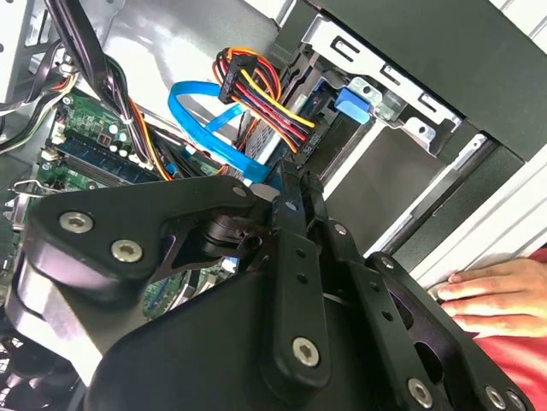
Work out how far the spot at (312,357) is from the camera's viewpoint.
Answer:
The z-distance from the camera to the spot at (312,357) is 6.5 centimeters.
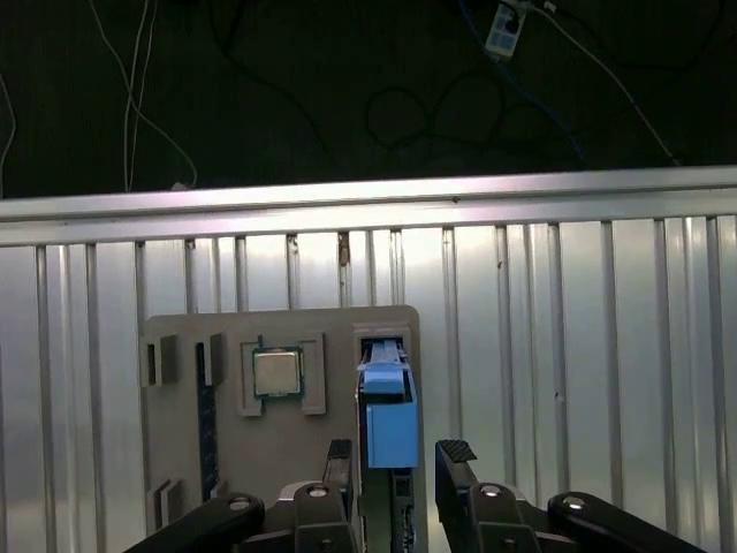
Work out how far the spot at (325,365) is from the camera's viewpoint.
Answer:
The z-distance from the camera to the spot at (325,365) is 34.0 centimeters.
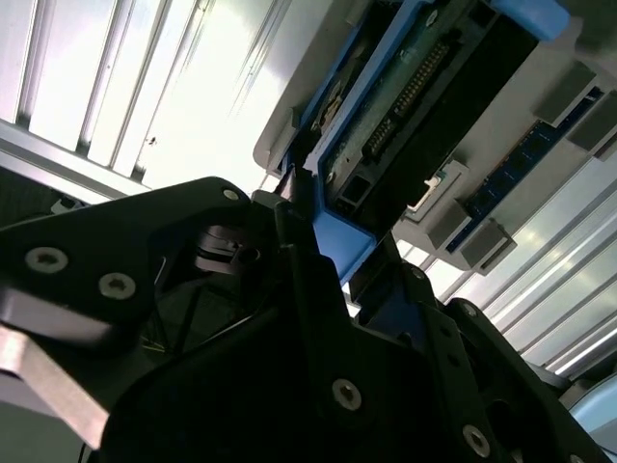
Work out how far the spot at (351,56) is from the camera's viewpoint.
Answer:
The z-distance from the camera to the spot at (351,56) is 19.8 centimeters.
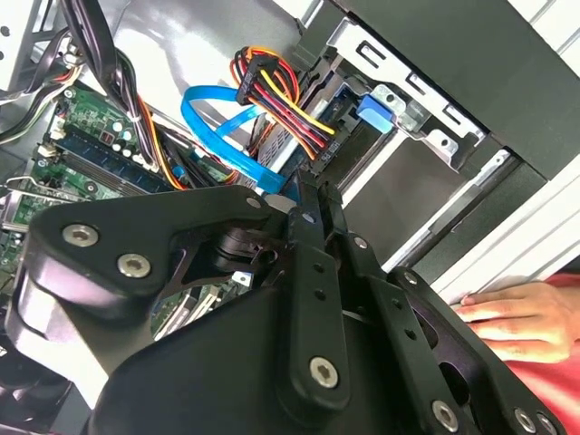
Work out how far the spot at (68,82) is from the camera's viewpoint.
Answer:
The z-distance from the camera to the spot at (68,82) is 27.1 centimeters.
